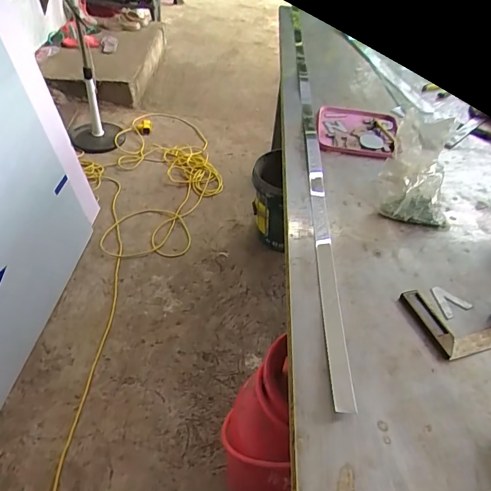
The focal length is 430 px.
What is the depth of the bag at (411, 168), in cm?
83.2
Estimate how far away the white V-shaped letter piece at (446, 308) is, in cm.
64.7
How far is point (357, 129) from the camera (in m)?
1.011
